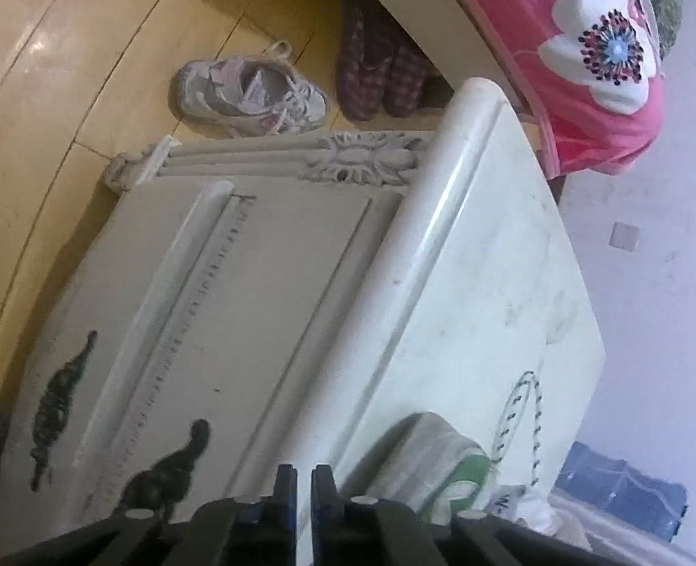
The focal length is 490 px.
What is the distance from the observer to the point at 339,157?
313 millimetres

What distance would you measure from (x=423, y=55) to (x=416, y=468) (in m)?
0.917

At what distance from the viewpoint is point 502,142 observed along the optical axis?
240 mm

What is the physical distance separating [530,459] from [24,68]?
731 mm

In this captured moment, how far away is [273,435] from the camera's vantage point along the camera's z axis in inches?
8.67

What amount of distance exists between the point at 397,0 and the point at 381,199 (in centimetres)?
67.8

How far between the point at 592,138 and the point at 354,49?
45.6 centimetres

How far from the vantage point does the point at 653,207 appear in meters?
1.376

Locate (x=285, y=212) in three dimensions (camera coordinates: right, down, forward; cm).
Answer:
(-3.8, -4.5, 30.7)

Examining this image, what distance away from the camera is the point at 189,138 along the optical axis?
0.708 metres

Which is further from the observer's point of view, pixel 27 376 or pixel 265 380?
pixel 27 376

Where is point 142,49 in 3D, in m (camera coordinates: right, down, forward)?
(-0.285, -0.351, 0.619)

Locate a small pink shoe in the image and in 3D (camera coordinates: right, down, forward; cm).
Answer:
(248, 89), at (-13.7, -28.5, 67.2)

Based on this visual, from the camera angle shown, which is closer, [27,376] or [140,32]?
[27,376]

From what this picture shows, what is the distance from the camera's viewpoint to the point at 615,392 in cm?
126.0

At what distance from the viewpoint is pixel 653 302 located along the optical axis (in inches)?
50.60

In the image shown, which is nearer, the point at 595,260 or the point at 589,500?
the point at 589,500

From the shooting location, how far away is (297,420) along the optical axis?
210mm
